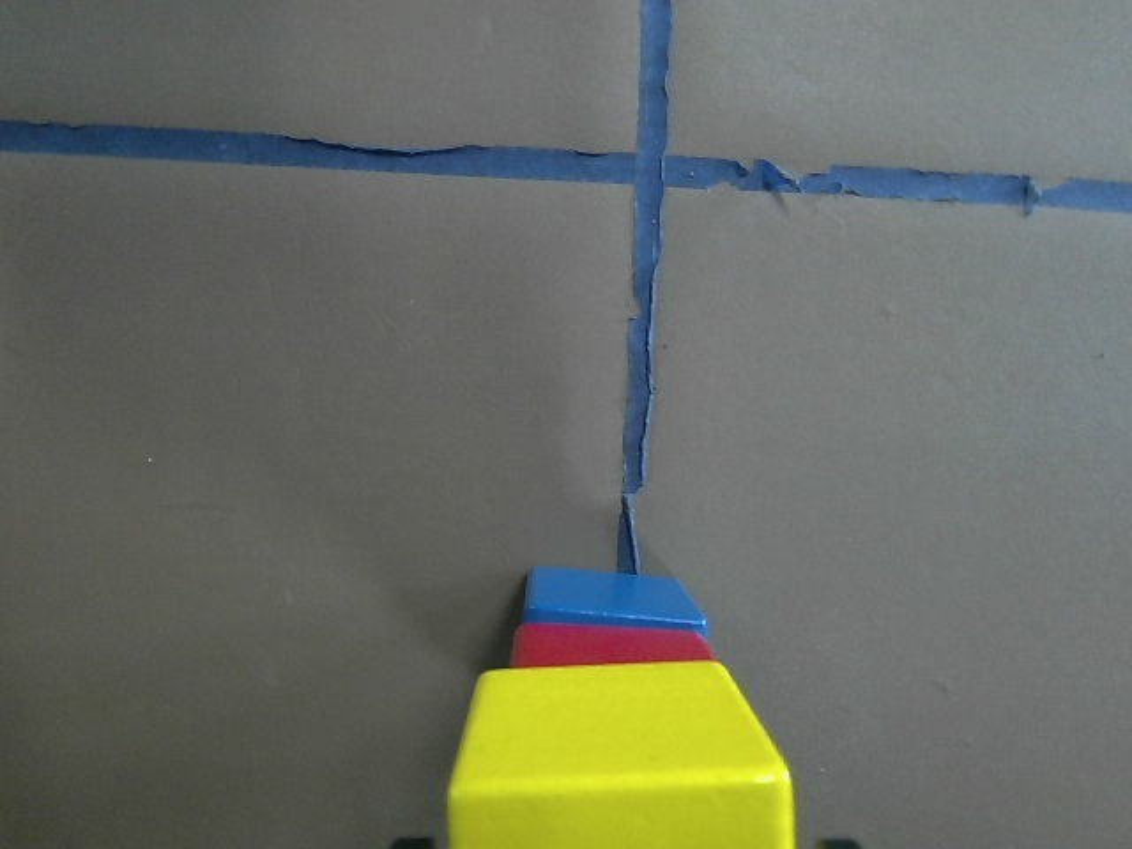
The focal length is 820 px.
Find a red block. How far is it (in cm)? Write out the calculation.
Location: (543, 644)
Edges: (513, 644), (708, 644)
Apparent size = 708 - 513 = 195 px
True size ≈ 5.0 cm
Depth = focal length * true size / apparent size = 820 * 5.0 / 195 = 21.0 cm
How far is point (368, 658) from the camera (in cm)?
27.0
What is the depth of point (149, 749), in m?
0.27
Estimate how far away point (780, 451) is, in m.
0.27
